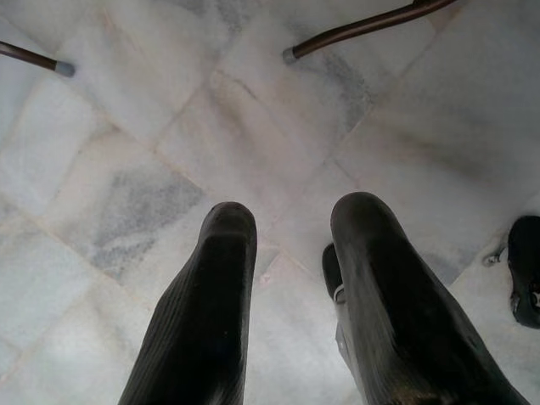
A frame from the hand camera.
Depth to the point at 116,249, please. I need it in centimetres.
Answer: Depth: 66.6 cm.
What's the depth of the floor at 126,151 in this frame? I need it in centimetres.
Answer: About 66.7 cm from the camera.
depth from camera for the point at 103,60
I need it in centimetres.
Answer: Approximately 67.7 cm.
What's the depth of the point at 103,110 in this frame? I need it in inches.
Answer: The point at 103,110 sits about 26.5 in away.
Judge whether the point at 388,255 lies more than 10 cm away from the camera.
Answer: No
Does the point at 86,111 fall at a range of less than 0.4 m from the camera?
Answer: No
